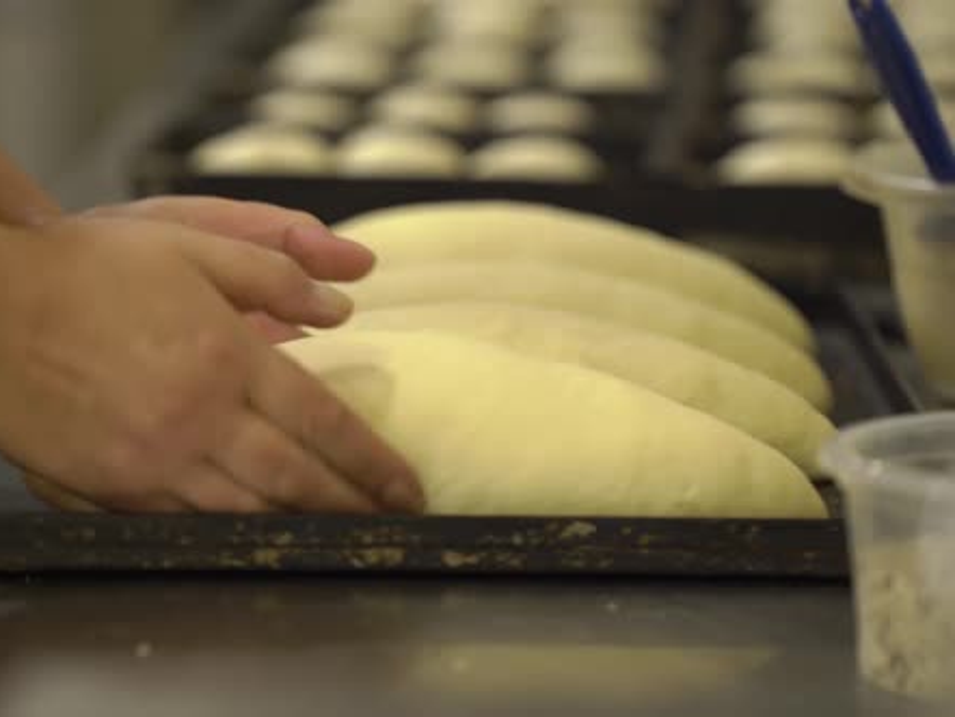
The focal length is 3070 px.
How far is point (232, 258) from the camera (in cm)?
118.3
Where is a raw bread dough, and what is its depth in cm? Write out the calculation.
Location: (547, 433)
Edge pixels: (288, 350), (824, 506)
Size in the image = sqrt((824 - 288)**2 + (506 - 350)**2) = 558 px
Physical size ~ 22.4 cm
Depth = focal length * physical size / size in the image = 3070 * 22.4 / 558 = 123.2 cm
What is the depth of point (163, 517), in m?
1.185
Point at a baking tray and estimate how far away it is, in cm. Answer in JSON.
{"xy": [299, 543], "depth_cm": 119.0}
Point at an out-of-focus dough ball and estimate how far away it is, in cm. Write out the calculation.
Location: (262, 152)
Edge pixels: (191, 156), (329, 152)
Size in the image = sqrt((329 - 191)**2 + (156 - 152)**2) = 138 px
Physical size ~ 8.9 cm
Depth = focal length * physical size / size in the image = 3070 * 8.9 / 138 = 198.0 cm
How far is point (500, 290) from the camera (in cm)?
140.2
